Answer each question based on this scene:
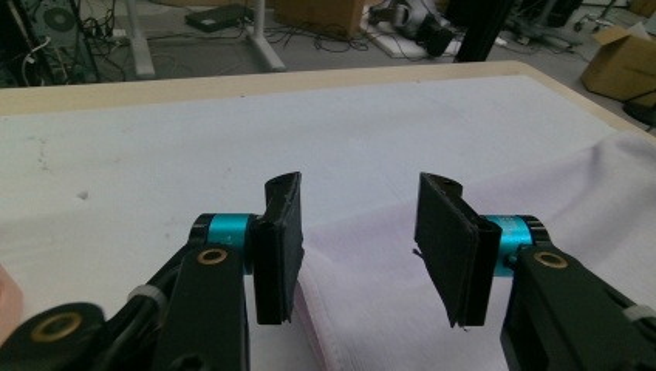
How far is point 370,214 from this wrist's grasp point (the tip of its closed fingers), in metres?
0.109

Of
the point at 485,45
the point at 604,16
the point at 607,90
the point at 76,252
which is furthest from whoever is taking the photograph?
the point at 604,16

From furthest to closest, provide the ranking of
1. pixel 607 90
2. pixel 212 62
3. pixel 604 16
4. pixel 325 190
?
1. pixel 604 16
2. pixel 607 90
3. pixel 212 62
4. pixel 325 190

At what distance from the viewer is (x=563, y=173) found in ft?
0.973

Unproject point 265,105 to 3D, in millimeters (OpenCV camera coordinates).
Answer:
(-55, -69, 292)

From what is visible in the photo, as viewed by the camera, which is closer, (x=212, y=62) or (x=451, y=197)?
(x=451, y=197)

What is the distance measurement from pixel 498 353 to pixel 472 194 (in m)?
0.118

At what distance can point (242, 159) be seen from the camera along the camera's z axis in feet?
0.778

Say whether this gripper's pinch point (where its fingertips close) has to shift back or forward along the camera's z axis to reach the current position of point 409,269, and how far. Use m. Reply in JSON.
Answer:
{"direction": "forward", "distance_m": 0.081}

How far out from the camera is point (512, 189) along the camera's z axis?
267 millimetres

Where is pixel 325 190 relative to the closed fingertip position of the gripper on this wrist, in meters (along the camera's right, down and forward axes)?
(-0.011, -0.004, 0.116)

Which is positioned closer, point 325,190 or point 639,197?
point 325,190

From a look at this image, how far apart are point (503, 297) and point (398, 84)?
0.822 feet

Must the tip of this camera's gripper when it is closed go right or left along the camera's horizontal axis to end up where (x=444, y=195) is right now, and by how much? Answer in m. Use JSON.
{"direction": "right", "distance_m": 0.021}

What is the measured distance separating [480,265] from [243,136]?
0.215 meters

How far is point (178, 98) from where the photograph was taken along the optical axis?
0.306 meters

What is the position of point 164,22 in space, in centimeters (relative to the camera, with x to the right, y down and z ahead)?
(-93.0, -92.8, 189.5)

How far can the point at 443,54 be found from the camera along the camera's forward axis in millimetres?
2211

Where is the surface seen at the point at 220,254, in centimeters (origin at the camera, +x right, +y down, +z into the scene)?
(-2.2, 1.4, 6.8)

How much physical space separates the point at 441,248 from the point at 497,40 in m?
3.123

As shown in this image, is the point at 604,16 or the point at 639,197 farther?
the point at 604,16

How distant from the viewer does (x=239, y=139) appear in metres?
0.252

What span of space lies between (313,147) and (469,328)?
0.161 meters

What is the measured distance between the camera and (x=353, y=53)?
2035mm

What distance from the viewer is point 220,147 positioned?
24.3cm

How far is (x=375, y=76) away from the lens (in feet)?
1.361

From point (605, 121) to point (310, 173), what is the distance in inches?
17.08
